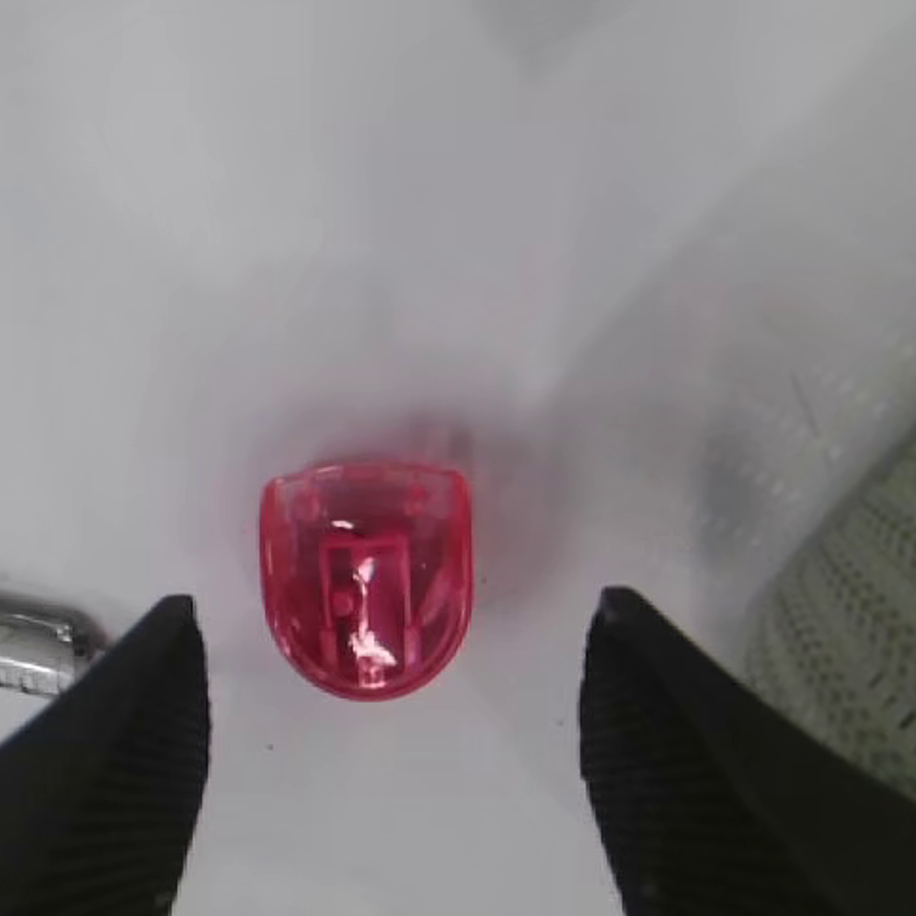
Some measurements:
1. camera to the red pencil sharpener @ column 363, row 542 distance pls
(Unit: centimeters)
approximately 15.9cm
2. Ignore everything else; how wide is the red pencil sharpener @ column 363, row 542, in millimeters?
approximately 36mm
